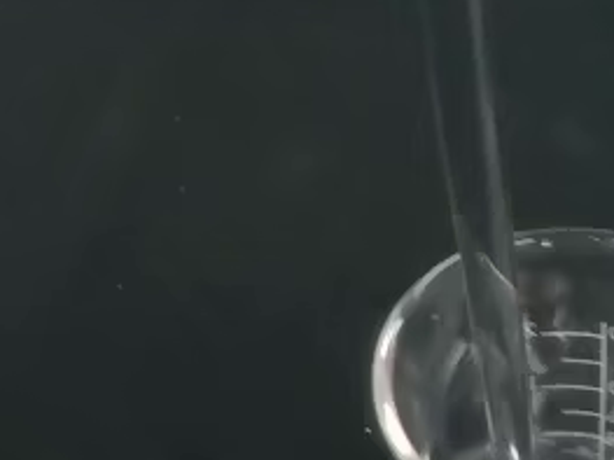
| real distance point [309, 237] to point [94, 87] (centimetres) | 10 |
| camera-to-point [71, 272] distance (centimetres) | 41 |
| point [472, 260] to point [328, 122] dist (centimetres) | 18 |
| point [526, 351] z-depth (centimetres) | 29 |
| distant one of point [278, 444], point [94, 87] | point [94, 87] |
| nearest pick (point [472, 260], point [328, 122]) | point [472, 260] |
